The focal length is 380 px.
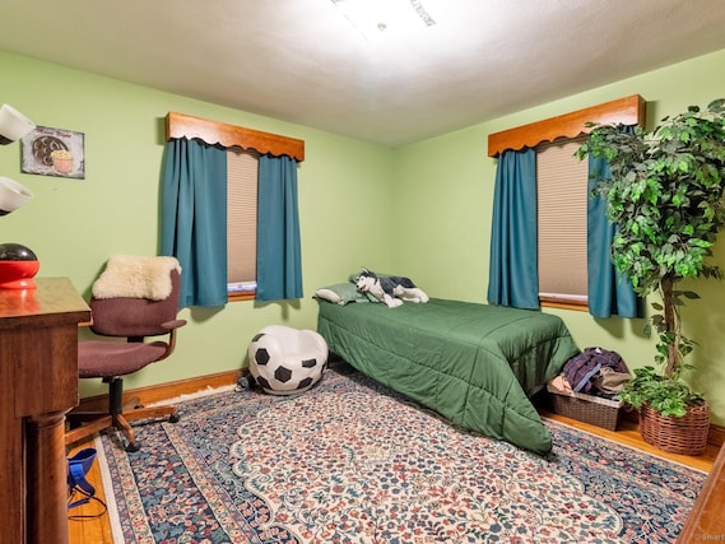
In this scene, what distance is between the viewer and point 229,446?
7.65ft

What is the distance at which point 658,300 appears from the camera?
2.57 metres

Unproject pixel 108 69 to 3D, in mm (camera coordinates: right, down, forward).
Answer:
(-1755, -1407, 2712)

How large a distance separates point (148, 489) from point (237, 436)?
593mm

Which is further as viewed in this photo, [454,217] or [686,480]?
[454,217]

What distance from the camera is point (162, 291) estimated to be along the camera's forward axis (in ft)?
9.02

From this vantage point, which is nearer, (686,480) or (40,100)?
(686,480)

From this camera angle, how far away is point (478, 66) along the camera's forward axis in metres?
2.52

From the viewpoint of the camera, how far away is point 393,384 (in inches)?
115

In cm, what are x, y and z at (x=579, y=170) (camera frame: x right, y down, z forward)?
(171, -80, 293)

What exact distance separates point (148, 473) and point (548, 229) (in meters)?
3.25

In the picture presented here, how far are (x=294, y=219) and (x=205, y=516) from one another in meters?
2.51

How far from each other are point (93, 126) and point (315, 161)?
184cm

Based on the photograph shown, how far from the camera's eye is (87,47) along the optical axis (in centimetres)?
242

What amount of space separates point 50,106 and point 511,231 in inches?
140

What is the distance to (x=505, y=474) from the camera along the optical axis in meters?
1.97

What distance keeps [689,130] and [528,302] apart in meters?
1.67

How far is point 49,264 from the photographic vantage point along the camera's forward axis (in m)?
2.68

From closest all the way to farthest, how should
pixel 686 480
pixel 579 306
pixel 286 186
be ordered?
pixel 686 480, pixel 579 306, pixel 286 186

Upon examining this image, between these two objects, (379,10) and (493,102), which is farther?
(493,102)

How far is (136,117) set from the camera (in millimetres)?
2968

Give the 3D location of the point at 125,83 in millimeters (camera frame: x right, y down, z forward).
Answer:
(-1761, -1406, 2907)

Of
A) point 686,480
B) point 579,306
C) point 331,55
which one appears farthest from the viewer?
point 579,306
